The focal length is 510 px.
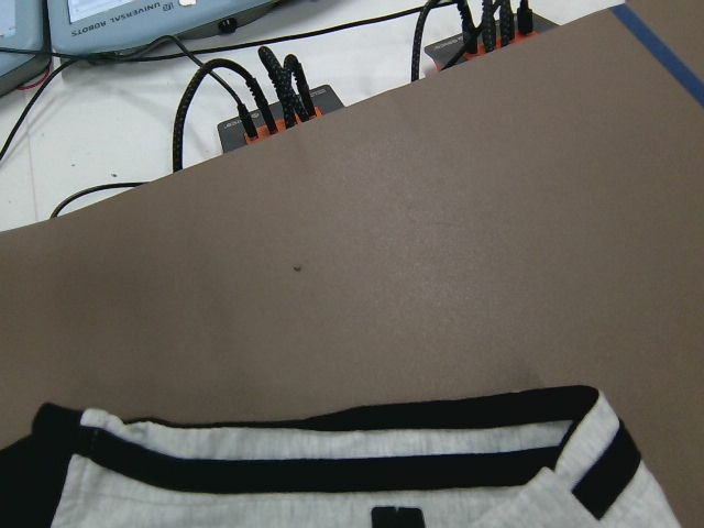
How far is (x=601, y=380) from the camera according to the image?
195 millimetres

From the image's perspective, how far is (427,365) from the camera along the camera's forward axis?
0.672 feet

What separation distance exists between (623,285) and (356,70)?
29.2cm

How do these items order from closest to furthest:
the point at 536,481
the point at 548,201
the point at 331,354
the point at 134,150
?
the point at 536,481 → the point at 331,354 → the point at 548,201 → the point at 134,150

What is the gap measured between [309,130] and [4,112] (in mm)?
347

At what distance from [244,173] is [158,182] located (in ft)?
0.148

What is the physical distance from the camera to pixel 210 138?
16.01 inches

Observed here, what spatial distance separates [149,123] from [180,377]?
11.14 inches

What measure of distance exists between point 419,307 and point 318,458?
7.3 cm

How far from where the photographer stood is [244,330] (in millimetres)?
220

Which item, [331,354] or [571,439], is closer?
[571,439]

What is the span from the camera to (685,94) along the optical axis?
253 mm

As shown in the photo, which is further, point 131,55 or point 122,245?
point 131,55

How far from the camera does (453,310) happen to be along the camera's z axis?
0.214 meters

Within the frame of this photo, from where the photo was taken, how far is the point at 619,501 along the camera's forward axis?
0.157 metres

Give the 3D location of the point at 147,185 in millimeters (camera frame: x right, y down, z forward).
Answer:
(-106, -40, 262)

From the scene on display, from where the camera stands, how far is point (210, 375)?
213 millimetres

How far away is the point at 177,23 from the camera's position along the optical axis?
0.432 metres

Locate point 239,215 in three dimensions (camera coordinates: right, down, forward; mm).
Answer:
(-56, -23, 248)

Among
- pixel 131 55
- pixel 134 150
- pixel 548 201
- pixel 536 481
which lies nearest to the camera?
pixel 536 481

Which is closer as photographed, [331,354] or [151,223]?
[331,354]

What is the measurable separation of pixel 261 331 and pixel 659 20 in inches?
10.64

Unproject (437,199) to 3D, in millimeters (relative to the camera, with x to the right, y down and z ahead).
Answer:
(40, -30, 240)
